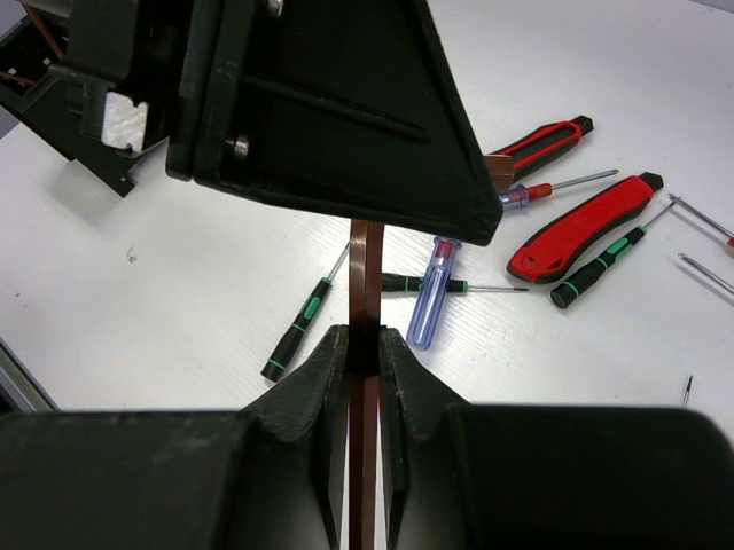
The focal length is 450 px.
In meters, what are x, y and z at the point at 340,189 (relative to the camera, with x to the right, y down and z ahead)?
(-0.006, -0.021, 0.114)

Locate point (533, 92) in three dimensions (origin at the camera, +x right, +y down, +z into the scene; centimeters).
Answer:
(17.0, -18.0, 44.5)

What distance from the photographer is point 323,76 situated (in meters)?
0.103

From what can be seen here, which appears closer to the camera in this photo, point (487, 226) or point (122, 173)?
point (487, 226)

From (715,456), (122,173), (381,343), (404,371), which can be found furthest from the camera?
(122,173)

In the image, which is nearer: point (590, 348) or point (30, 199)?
point (590, 348)

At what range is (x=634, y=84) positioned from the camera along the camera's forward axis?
1.408 feet

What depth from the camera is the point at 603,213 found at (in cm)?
36.4

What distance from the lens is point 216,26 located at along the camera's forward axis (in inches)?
3.52

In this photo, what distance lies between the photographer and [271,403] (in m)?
0.083

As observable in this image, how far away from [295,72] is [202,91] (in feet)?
0.070

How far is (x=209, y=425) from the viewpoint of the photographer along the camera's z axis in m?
0.034

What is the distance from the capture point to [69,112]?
0.390 m

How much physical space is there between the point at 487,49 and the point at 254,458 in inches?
20.67

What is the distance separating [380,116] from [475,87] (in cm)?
39.8

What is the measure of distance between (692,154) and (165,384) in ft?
1.643

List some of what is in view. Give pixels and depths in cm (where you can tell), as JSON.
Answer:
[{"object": "clear blue-handled screwdriver", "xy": [429, 292]}, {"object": "long brown hex key", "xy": [366, 264], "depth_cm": 13.5}]

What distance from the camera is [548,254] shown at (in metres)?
0.357
